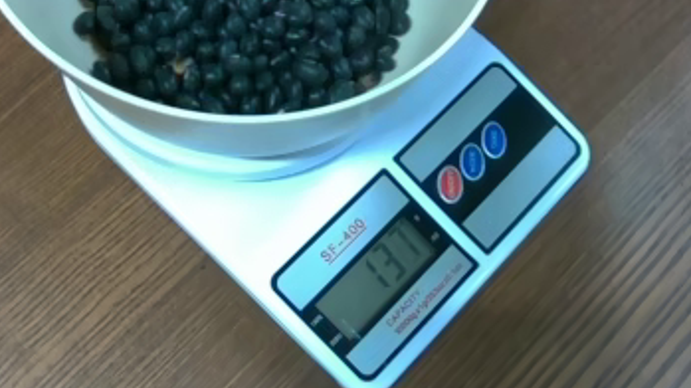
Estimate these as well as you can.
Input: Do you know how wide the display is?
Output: Just about 2.1 cm.
